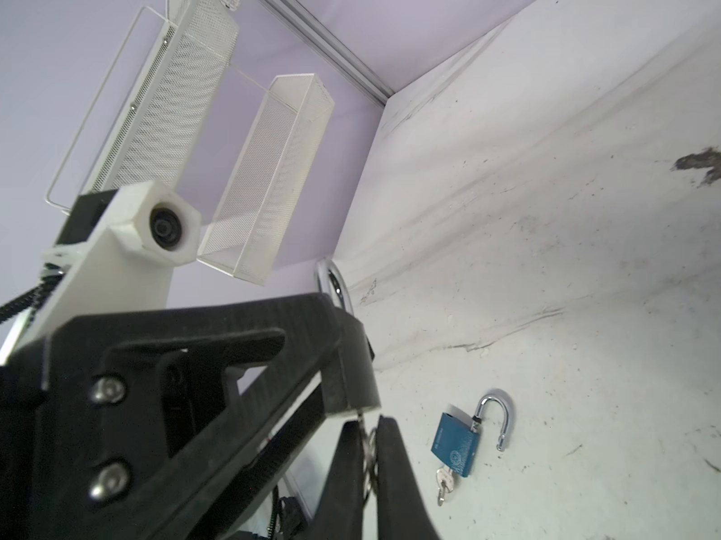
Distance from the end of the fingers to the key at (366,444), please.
Approximately 1.1 cm.
